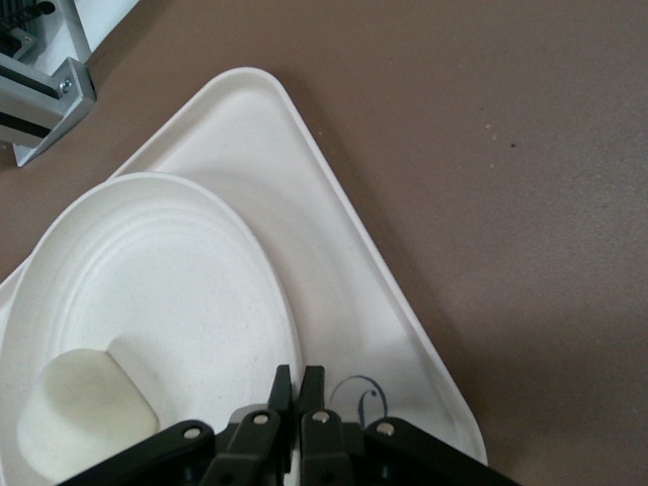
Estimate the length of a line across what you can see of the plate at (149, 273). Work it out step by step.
Real span ≈ 10.9 cm
Edge pixels: (85, 194), (150, 403)
Span in pixels = √((150 − 85)² + (403 − 194)²) = 219 px
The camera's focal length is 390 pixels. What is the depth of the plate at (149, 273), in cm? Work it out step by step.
Depth = focal length × real span ÷ span in pixels = 390 × 10.9 ÷ 219 = 19.4 cm
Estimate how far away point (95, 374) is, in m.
0.19
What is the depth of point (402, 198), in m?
0.16
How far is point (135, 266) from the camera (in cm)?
20.3
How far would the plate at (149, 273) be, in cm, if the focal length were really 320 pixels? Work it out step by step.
Depth = focal length × real span ÷ span in pixels = 320 × 10.9 ÷ 219 = 15.9 cm
